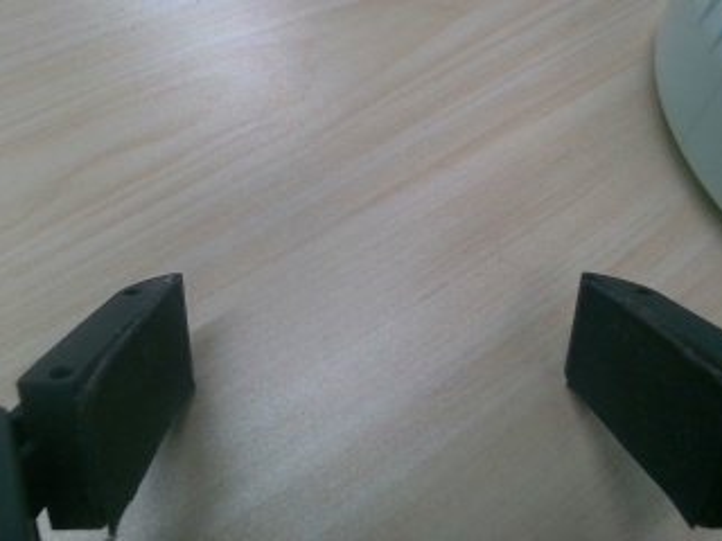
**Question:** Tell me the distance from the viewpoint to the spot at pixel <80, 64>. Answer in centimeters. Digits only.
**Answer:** 14.9

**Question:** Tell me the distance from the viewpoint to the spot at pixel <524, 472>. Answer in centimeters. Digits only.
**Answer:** 10.0

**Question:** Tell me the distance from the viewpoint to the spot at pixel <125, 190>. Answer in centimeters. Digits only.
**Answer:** 12.8

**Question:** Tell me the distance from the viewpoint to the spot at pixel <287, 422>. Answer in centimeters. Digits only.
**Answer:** 10.2

